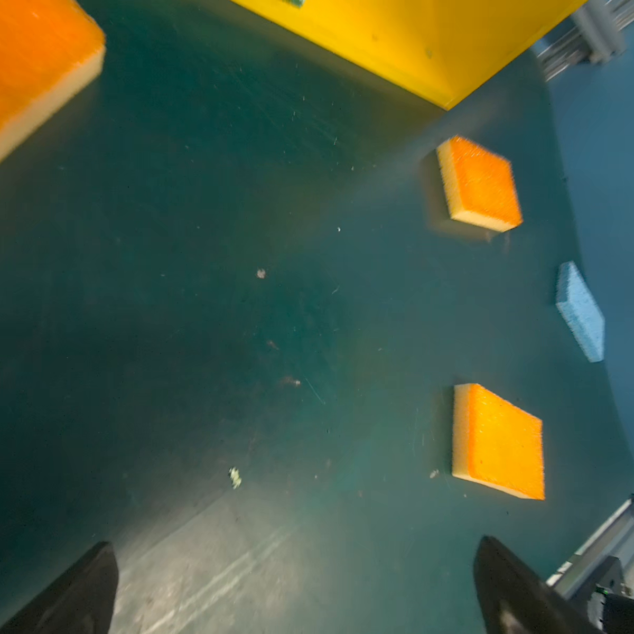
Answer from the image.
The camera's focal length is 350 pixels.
Query: Could you work out the full three-part move from my fingertips to the green board at pixel <47, 371>, in mm?
Result: left by 95 millimeters / up by 18 millimeters / forward by 60 millimeters
Query: how much to move the arm left or right and up or down so it lines up with the yellow board at pixel <435, 47>
Report lengths in mm.
Result: right by 144 millimeters / up by 180 millimeters
Query: how far is the orange sponge at pixel <495, 434> off the gripper centerline, left or right, in mm?
Result: right by 166 millimeters
Query: The yellow board at pixel <435, 47>: still ahead of the fingertips after they advance 220 millimeters in the direction they face?
Result: yes
